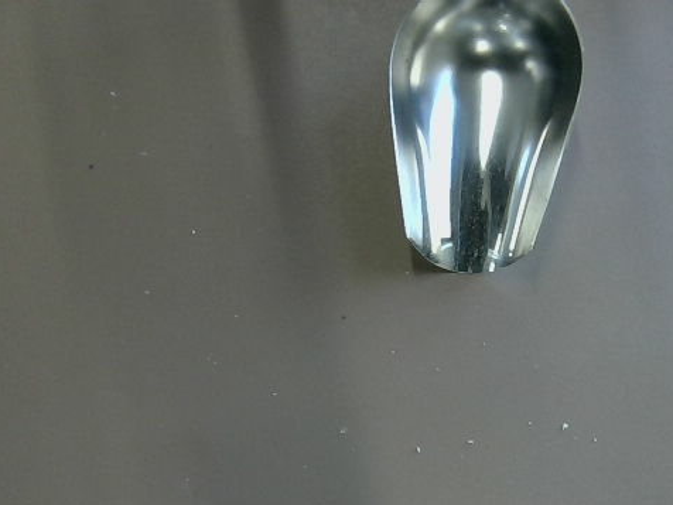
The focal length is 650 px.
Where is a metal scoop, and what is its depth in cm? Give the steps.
Position in the image: (487, 71)
Edge pixels: (395, 135), (567, 135)
Apparent size = 567 - 395 = 172 px
True size ≈ 8.7 cm
Distance from the camera = focal length × true size / apparent size = 650 × 8.7 / 172 = 32.9 cm
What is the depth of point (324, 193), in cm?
36.1
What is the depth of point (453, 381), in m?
0.356
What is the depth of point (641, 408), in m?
0.353
